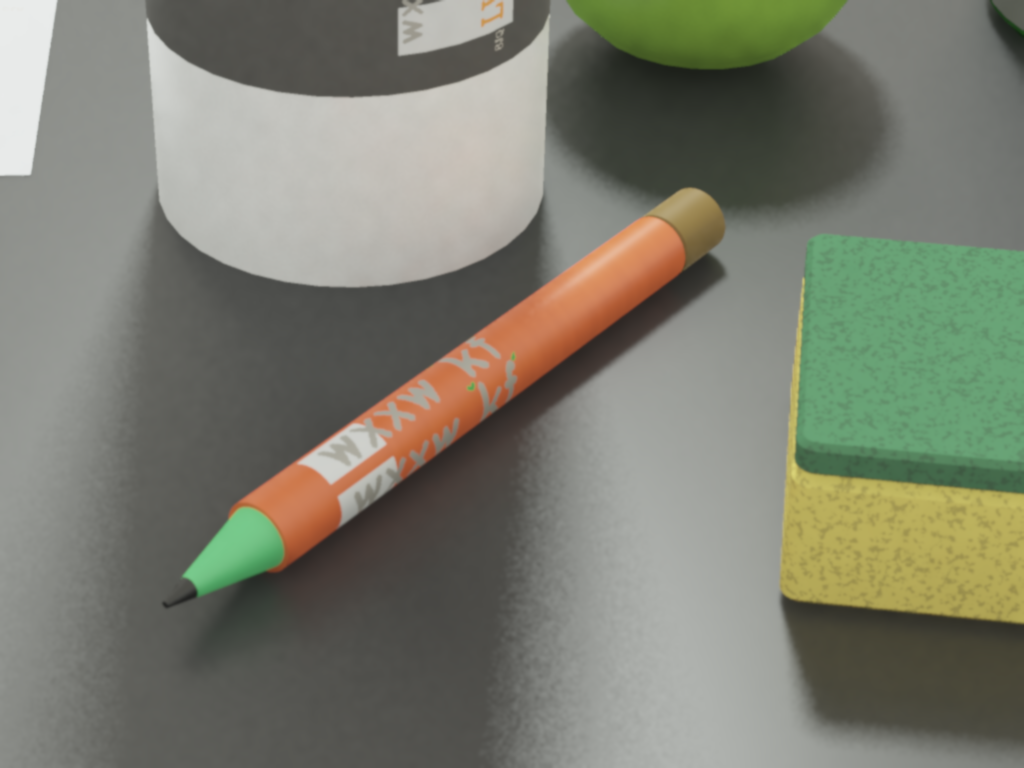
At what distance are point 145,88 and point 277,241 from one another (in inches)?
3.13

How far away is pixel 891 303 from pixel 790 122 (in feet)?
0.392

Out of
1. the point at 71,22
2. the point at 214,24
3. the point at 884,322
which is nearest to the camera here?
the point at 884,322

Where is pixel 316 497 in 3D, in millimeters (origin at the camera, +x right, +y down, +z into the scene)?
(-31, 18, 390)

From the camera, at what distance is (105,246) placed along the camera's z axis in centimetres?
46.8

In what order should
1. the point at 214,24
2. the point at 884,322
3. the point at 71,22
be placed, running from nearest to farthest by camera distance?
the point at 884,322
the point at 214,24
the point at 71,22

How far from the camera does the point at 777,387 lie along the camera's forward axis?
1.430 ft

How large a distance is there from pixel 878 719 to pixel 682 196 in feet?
0.427

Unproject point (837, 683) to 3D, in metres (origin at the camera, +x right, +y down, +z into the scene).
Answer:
(0.049, 0.045, 0.374)

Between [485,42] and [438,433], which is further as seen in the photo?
[485,42]

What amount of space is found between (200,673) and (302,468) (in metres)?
0.039

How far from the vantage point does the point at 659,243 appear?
0.452m

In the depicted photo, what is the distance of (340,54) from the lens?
0.430 m

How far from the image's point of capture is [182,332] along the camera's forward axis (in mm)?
445

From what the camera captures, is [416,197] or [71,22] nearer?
[416,197]

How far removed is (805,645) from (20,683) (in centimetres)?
11.9

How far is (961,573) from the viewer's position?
0.379 m

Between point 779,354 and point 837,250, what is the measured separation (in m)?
0.036

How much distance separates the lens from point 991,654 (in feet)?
1.248

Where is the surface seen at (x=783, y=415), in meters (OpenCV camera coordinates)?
(0.047, 0.005, 0.429)

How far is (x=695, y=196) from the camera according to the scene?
1.521ft

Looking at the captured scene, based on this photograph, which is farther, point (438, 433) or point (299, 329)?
point (299, 329)

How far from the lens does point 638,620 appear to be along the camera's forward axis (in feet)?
1.262
